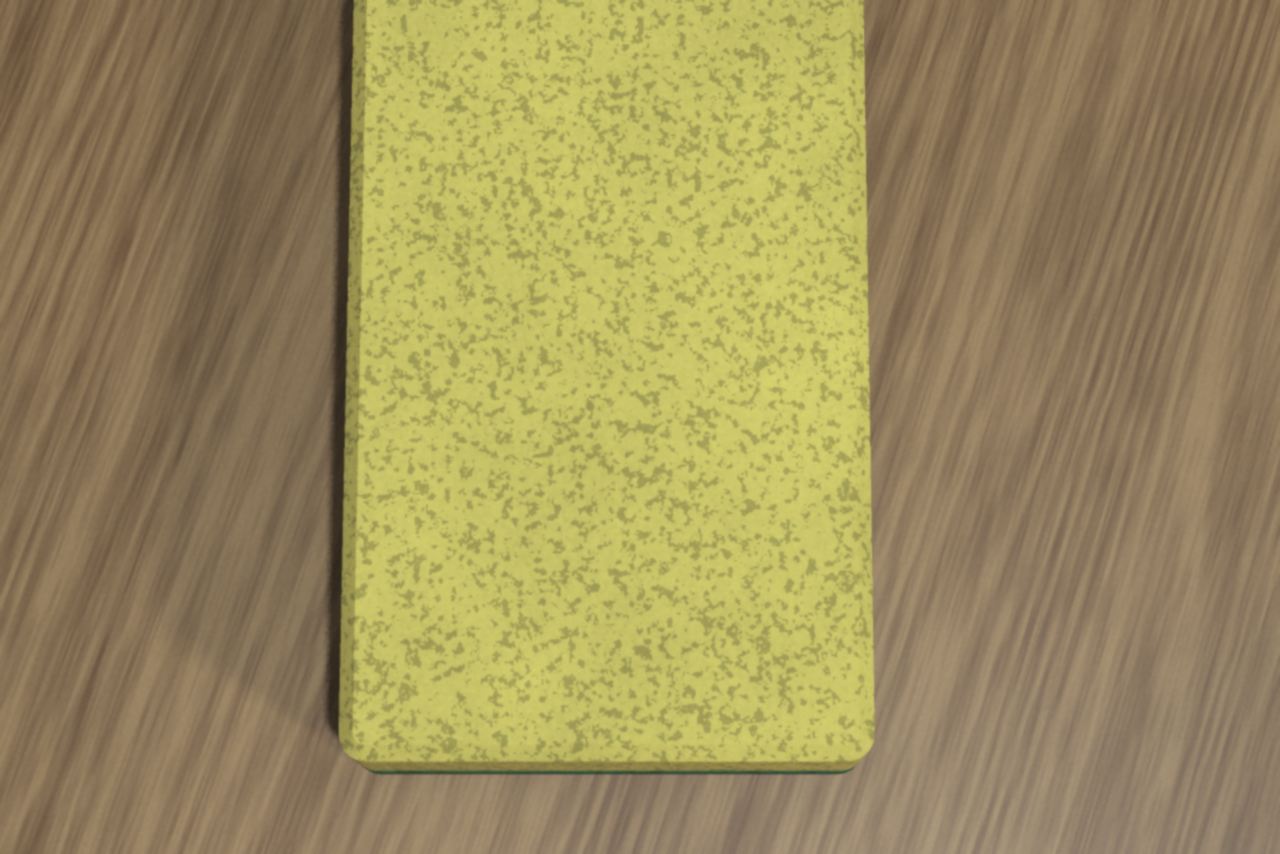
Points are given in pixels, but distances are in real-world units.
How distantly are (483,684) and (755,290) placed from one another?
0.064 metres

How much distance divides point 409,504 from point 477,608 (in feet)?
0.055

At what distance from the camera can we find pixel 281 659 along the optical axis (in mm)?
406

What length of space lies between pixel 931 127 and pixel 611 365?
0.220 feet

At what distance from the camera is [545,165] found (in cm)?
39.2

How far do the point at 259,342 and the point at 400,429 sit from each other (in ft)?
0.128

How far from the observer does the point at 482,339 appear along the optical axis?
388 millimetres

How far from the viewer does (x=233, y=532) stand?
1.343ft

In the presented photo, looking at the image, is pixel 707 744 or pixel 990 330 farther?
pixel 990 330

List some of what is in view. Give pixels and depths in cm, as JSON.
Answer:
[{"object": "sponge", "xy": [607, 390], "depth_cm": 38.6}]

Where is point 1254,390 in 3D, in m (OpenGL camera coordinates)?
(0.088, 0.005, -0.413)

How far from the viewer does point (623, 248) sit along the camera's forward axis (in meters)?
0.390

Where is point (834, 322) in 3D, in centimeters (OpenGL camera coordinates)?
(2.6, 1.4, -38.8)

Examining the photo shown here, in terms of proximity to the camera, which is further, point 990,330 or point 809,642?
point 990,330

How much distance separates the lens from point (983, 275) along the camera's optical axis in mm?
416

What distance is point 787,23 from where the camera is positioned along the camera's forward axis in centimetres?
39.6

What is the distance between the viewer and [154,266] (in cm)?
41.7
